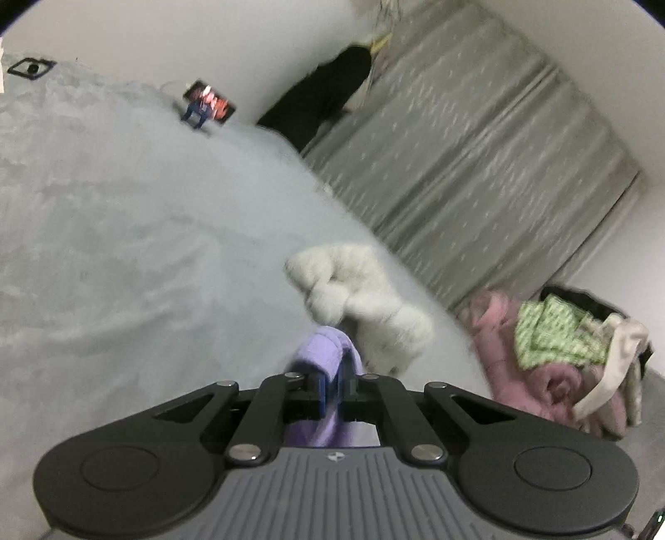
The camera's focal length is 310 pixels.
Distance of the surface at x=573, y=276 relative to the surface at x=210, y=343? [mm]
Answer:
Looks like 2796 millimeters.
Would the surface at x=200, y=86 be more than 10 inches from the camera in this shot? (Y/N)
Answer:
Y
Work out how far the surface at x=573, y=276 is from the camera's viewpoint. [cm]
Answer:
Depth: 206.1 centimeters.
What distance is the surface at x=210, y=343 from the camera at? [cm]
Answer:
Roughly 27.1 centimeters.
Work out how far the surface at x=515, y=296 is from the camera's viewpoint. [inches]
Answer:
Approximately 87.9 inches.
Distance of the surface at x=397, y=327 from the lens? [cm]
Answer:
Its depth is about 45.3 centimeters.
